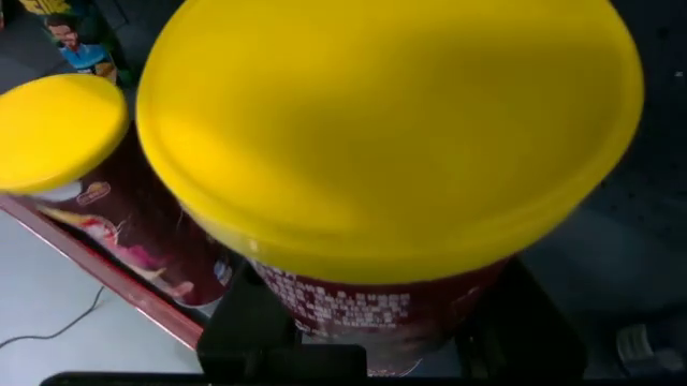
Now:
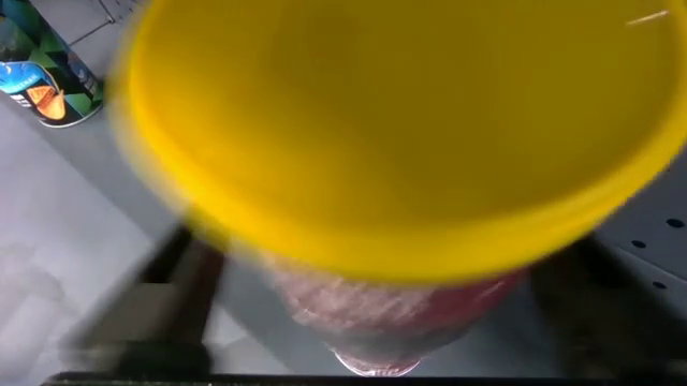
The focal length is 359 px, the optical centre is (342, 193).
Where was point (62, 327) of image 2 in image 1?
hidden
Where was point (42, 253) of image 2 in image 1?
hidden
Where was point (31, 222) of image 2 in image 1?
hidden
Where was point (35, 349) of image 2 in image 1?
hidden
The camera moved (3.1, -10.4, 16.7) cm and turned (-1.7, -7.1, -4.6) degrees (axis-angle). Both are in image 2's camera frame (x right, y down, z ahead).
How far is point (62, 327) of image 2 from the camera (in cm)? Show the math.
Match in image 1: hidden, so can't triangulate
Depth by eye: about 24.1 cm
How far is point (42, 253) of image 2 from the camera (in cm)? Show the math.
Match in image 1: hidden, so can't triangulate
Depth by eye: about 27.4 cm
